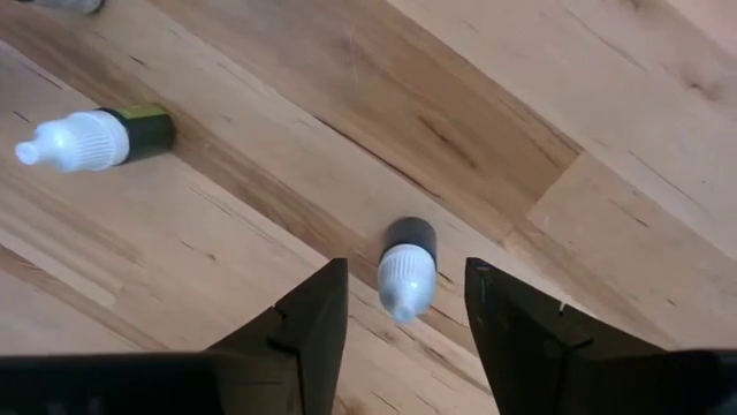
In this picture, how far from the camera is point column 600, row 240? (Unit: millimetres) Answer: ~132 mm
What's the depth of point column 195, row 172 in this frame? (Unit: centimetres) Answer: ~14.4 cm
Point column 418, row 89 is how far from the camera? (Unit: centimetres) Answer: ~12.3 cm
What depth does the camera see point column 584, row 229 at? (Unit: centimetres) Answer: ~13.1 cm
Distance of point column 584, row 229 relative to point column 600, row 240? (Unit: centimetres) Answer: ~0.7 cm
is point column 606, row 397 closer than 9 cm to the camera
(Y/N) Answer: Y
